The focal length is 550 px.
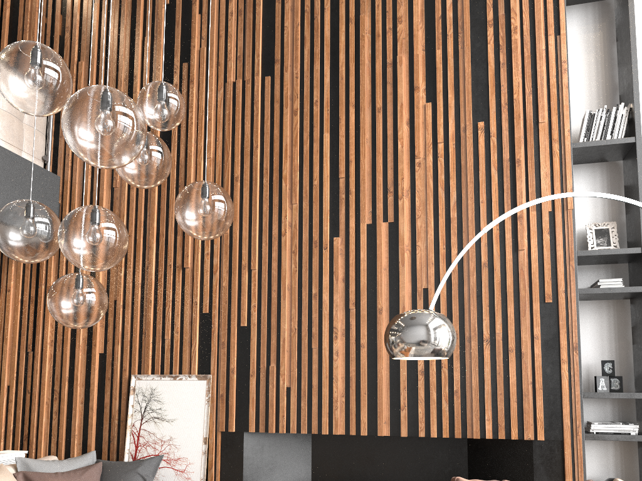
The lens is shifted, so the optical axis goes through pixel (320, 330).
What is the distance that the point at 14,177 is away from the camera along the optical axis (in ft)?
14.7

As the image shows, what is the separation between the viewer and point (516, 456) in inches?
154

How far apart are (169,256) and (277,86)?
1669 millimetres

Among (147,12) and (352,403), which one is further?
(147,12)

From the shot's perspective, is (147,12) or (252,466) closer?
(252,466)

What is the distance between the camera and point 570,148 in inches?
153

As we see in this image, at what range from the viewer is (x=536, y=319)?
12.6ft

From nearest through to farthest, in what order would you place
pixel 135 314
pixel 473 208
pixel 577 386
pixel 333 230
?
pixel 577 386, pixel 473 208, pixel 333 230, pixel 135 314

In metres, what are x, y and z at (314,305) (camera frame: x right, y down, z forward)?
(-0.05, -0.19, 4.26)

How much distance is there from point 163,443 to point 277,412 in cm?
97

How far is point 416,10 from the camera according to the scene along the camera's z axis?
428 cm

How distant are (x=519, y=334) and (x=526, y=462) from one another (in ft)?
2.96

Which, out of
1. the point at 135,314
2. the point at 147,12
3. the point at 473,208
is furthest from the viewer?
the point at 147,12

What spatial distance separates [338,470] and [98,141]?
11.6 ft

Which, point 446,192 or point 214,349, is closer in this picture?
point 446,192

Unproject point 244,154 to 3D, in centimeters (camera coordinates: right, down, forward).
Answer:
(-63, -145, 454)

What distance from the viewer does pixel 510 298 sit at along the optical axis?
3.91 meters

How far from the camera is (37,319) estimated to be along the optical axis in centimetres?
488

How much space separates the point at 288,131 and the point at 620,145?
2.51 m

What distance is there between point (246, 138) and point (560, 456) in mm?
3431

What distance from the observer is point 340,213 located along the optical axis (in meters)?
4.30

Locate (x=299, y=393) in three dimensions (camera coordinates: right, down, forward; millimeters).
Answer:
(-167, 494, 4241)

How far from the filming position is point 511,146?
4.03 meters
